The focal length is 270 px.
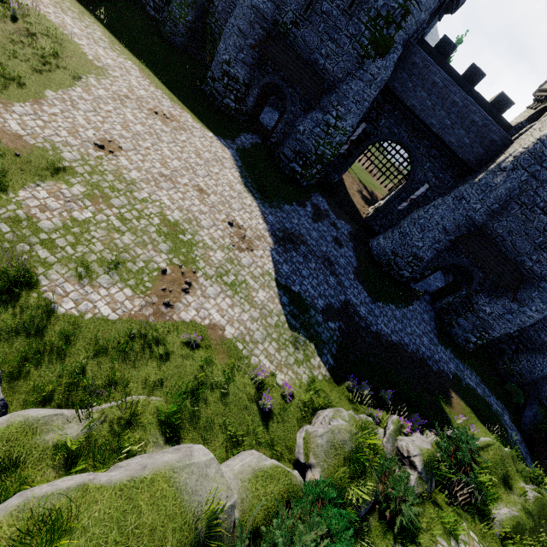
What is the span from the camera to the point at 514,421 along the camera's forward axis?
67.7ft

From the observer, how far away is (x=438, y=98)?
18922 mm

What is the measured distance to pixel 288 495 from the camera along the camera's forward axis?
6812mm

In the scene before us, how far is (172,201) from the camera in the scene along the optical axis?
13367mm

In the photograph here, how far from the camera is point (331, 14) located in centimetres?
1716

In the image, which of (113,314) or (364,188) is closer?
(113,314)

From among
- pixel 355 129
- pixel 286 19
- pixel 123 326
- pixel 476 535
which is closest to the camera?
pixel 123 326

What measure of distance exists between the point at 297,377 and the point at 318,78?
1940cm

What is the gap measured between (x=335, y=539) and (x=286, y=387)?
4.50m

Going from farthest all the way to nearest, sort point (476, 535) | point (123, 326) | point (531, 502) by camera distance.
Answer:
point (531, 502), point (476, 535), point (123, 326)

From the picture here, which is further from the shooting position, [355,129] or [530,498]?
[355,129]

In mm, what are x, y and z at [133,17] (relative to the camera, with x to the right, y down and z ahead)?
(-11416, -20912, 22344)

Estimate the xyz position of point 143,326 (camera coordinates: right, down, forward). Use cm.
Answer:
(-448, 183, 939)

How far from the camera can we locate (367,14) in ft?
53.8

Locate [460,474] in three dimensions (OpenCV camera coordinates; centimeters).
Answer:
(713, 769, 1045)

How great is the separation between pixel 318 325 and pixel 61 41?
21405 mm

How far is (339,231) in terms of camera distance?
22.0m

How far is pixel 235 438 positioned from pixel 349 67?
21.9 metres

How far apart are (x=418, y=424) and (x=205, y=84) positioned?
1080 inches

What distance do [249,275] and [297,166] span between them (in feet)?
41.1

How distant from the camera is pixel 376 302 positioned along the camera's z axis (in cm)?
1908

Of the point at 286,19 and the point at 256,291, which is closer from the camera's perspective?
the point at 256,291

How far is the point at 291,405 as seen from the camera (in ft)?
33.9
